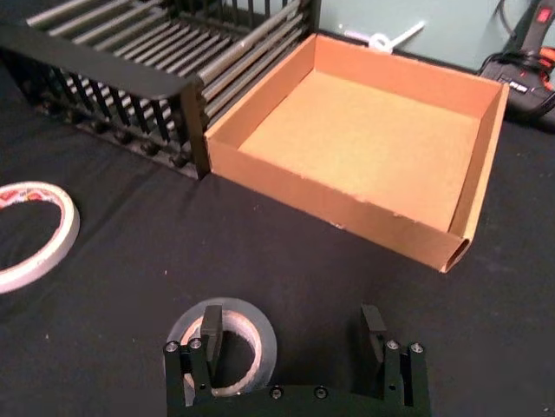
> Give the depth of pixel (63, 166) relative to the camera. (Unit: centimeters)
About 29.7 cm from the camera.
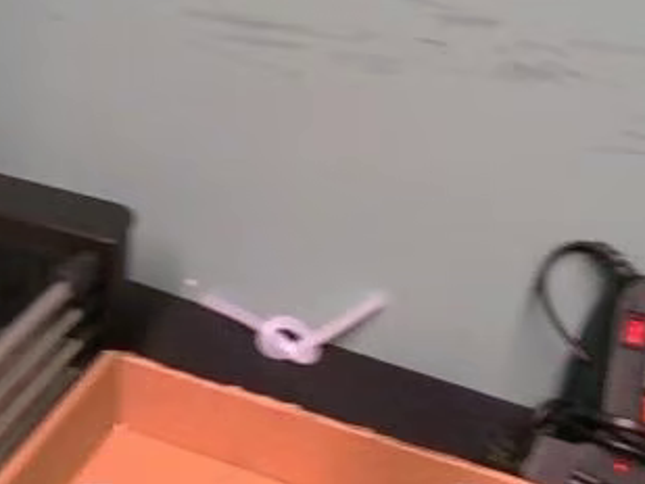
> Give the depth of pixel (378, 90) relative to the camera. (Unit: centimeters)
About 36.2 cm from the camera.
